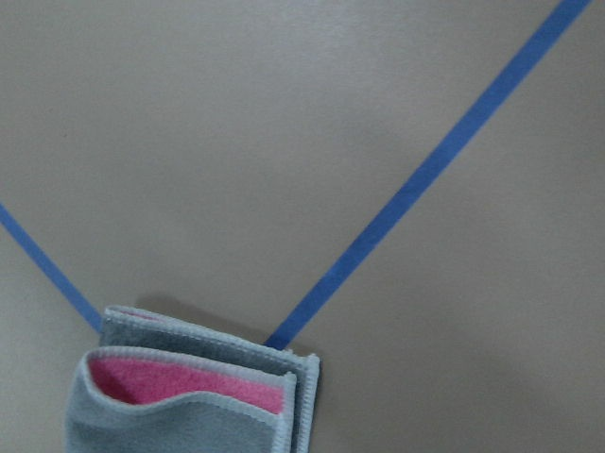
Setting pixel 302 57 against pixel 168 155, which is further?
pixel 168 155

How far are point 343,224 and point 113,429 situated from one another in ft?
0.569

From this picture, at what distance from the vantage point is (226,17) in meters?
0.247

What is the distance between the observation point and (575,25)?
196 millimetres

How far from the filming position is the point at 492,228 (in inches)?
8.13

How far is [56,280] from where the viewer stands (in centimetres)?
28.1

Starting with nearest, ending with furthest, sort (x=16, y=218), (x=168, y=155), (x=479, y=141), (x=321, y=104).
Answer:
(x=479, y=141)
(x=321, y=104)
(x=168, y=155)
(x=16, y=218)

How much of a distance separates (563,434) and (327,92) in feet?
0.652

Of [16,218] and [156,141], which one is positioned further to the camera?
[16,218]

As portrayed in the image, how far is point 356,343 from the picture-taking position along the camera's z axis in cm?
22.5

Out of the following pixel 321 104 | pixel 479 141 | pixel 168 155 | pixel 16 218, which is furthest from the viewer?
pixel 16 218

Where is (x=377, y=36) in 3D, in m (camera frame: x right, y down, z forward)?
(0.038, -0.096, 0.222)

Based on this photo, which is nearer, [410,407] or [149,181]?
[410,407]

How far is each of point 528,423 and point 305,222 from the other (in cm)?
14.3

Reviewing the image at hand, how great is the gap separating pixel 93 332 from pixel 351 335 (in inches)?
6.44

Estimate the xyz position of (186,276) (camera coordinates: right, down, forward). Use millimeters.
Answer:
(-67, 30, 254)

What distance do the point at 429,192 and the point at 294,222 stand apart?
2.81 inches

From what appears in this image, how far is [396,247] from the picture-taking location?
0.719 feet

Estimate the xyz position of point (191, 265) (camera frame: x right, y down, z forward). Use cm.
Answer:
(-6.4, 2.4, 25.3)

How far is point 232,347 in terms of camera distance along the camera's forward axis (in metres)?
0.239

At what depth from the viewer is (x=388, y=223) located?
0.723ft

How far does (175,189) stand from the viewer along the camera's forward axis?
256 mm
